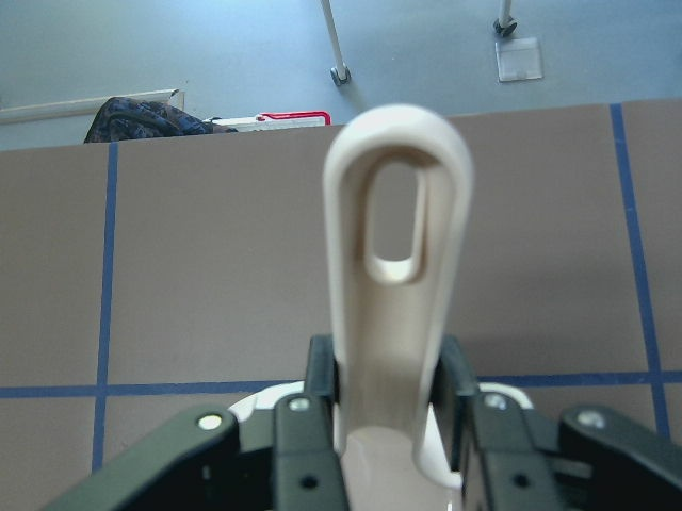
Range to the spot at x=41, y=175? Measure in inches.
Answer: approx. 19.4 in
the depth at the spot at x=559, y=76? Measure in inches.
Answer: approx. 41.8 in
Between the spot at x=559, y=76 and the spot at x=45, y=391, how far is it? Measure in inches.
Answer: approx. 42.7 in
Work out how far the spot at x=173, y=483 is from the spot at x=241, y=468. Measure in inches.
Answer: approx. 0.7 in
